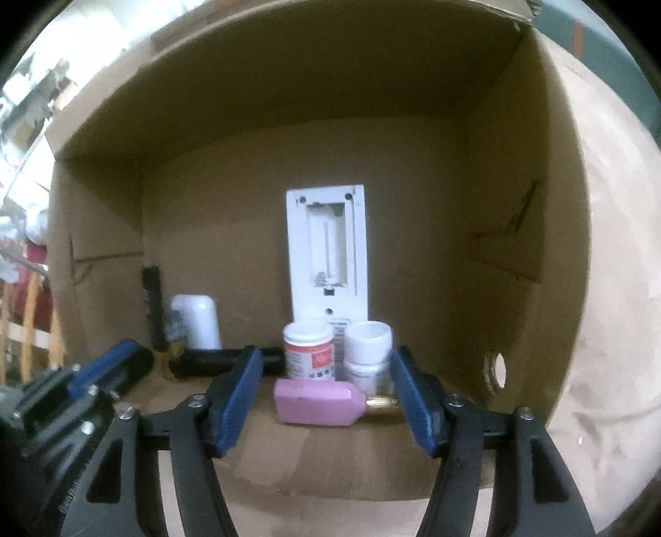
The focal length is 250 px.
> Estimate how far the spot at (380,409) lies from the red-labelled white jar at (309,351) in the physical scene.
~4.4 cm.
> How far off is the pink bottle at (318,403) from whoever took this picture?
~10.7 cm.
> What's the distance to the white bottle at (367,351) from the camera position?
~10.9 cm.
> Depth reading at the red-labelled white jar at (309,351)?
~11.6 cm.
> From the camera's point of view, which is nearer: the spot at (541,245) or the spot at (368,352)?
The spot at (541,245).
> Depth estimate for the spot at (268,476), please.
~8.2 cm.
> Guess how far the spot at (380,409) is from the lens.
~10.9 cm.
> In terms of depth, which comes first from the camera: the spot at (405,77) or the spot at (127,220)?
The spot at (405,77).
